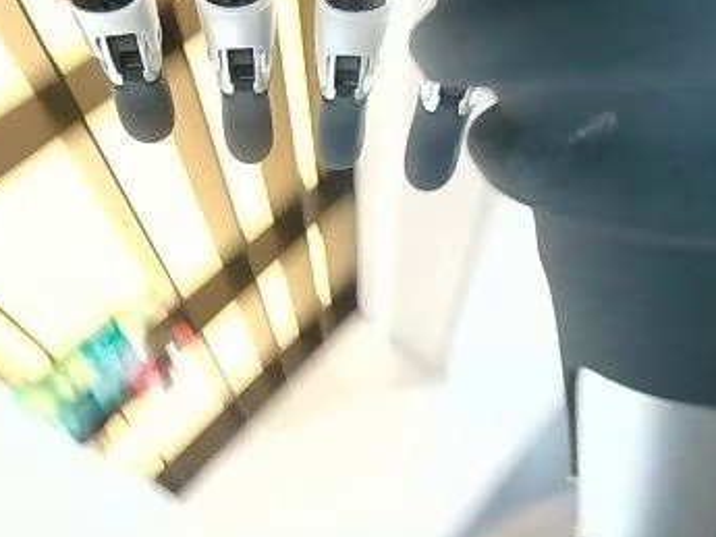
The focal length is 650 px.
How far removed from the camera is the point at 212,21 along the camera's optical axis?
14.2cm

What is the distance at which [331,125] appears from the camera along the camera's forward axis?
17.1 centimetres

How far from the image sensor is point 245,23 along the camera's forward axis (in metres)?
0.14

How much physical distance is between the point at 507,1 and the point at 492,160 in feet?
0.06

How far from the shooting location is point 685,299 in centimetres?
7.3

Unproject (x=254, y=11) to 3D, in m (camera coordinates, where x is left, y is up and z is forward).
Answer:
(0.022, 0.055, 0.138)

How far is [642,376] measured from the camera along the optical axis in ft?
0.27

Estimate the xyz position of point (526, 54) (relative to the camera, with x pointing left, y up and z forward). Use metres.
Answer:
(-0.015, 0.019, 0.061)

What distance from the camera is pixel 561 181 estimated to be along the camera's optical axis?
68mm

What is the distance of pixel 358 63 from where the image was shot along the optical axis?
0.15 metres

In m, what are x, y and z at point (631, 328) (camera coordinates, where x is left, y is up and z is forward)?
(-0.031, -0.007, 0.078)

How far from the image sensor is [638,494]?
0.312ft

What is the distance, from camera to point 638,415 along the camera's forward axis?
0.285 feet
